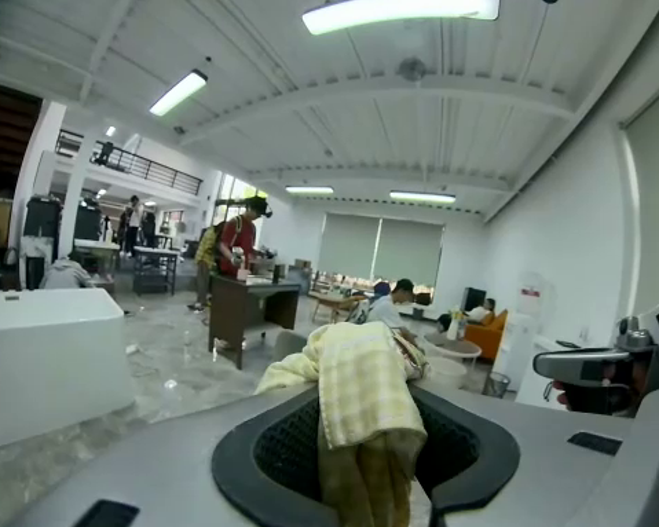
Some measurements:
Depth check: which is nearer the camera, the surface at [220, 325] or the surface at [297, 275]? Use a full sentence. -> Of the two, the surface at [220, 325] and the surface at [297, 275], the one nearest the camera is the surface at [220, 325].
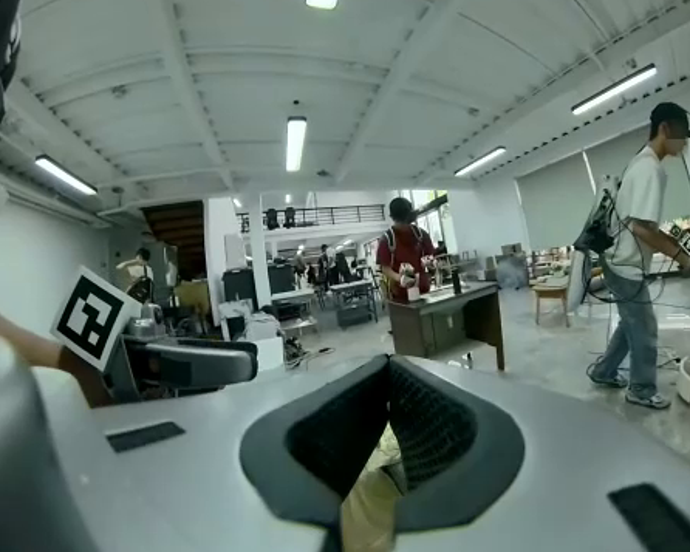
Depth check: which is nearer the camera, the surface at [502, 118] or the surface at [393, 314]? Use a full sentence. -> Of the two, the surface at [502, 118] and the surface at [393, 314], the one nearest the camera is the surface at [393, 314].
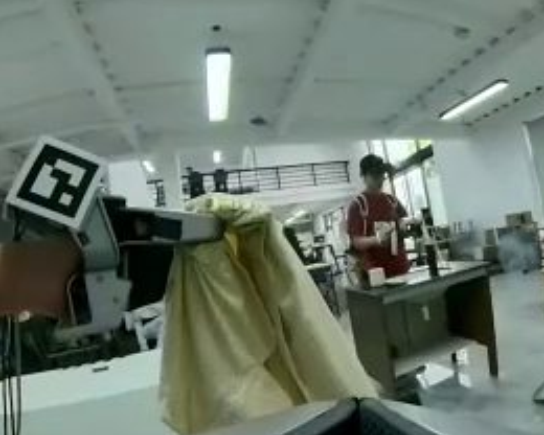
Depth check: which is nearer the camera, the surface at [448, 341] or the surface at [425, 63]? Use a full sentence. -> Of the two, the surface at [448, 341] and the surface at [425, 63], the one nearest the camera is the surface at [448, 341].
